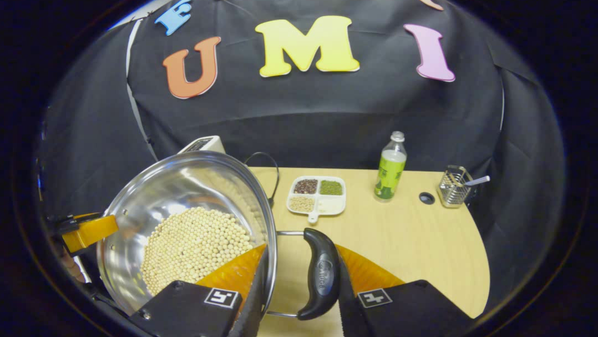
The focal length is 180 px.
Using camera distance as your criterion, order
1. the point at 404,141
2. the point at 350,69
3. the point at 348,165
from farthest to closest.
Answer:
the point at 348,165 → the point at 404,141 → the point at 350,69

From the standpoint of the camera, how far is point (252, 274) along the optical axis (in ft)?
0.284

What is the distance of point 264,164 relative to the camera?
0.795 metres

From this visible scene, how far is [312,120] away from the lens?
2.182 ft

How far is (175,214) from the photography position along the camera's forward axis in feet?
0.728

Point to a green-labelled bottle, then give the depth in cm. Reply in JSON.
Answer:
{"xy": [390, 166], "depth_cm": 39.3}

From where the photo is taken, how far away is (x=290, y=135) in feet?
2.345

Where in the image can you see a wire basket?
(452, 186)

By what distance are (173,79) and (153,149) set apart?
1.558 ft

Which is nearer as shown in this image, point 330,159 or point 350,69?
point 350,69

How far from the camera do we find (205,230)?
19.9 cm

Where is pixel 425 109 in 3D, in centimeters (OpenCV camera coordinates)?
(48.4, -26.9, 52.9)

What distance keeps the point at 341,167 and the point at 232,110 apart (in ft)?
1.760

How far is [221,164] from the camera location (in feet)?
0.651

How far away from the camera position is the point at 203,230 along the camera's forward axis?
200 mm

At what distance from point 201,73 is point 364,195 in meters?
0.806

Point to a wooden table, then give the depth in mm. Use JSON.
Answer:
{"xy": [385, 241], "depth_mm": 346}

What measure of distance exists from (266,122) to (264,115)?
37 millimetres

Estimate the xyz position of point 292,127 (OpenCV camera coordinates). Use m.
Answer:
(-0.025, -0.184, 0.692)
